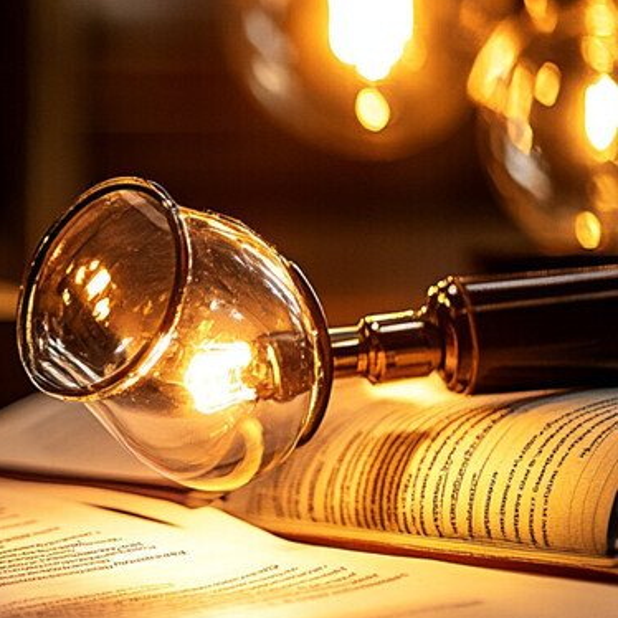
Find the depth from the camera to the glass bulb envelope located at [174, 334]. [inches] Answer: Around 21.2 in.
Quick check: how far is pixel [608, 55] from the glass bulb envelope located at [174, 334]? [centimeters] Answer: Around 28.9 cm.
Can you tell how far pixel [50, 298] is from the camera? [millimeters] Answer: Around 555 mm.
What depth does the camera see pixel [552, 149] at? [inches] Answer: Around 30.9 in.
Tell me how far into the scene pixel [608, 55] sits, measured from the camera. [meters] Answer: Around 0.767 m.
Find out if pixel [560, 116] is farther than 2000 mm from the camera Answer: No.
